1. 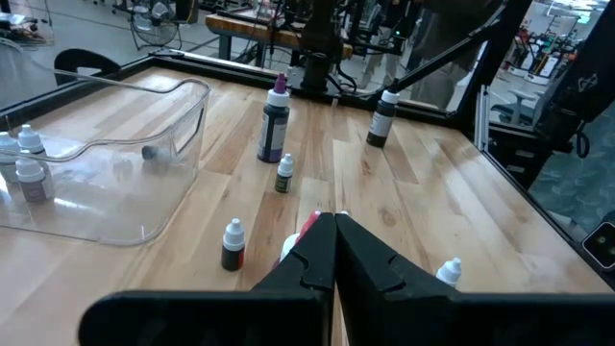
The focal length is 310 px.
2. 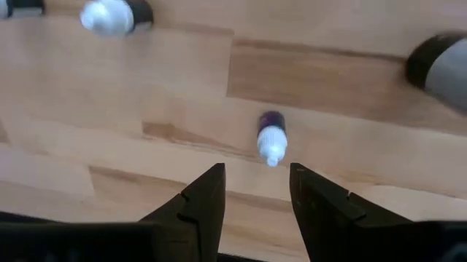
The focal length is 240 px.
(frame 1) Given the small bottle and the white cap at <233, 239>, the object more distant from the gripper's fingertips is the small bottle.
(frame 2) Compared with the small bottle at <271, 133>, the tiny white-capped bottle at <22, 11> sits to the left in the photo.
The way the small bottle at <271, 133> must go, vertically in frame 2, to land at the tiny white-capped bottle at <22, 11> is up.
